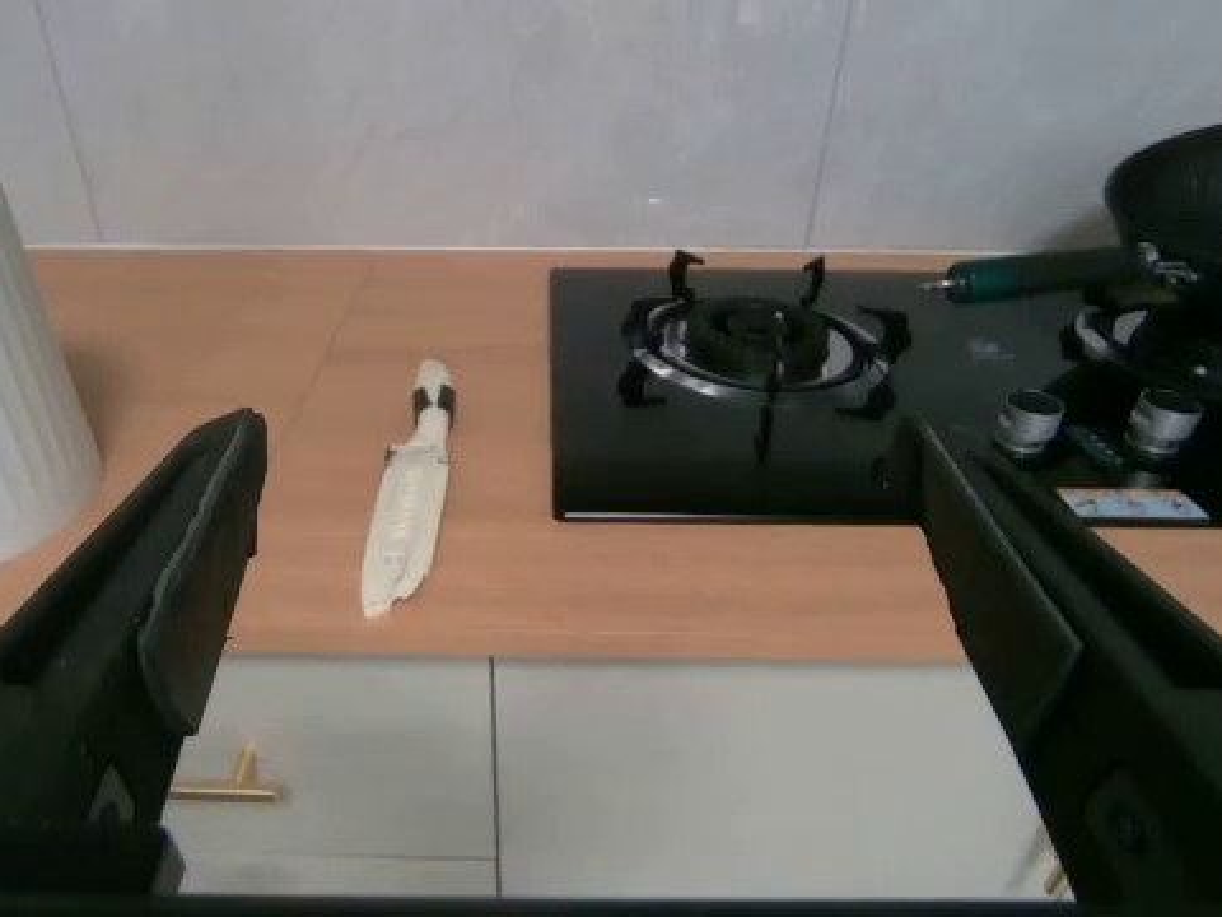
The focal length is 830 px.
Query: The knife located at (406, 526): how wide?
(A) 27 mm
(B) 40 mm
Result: (B) 40 mm
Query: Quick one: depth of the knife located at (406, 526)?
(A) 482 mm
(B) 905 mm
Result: (A) 482 mm
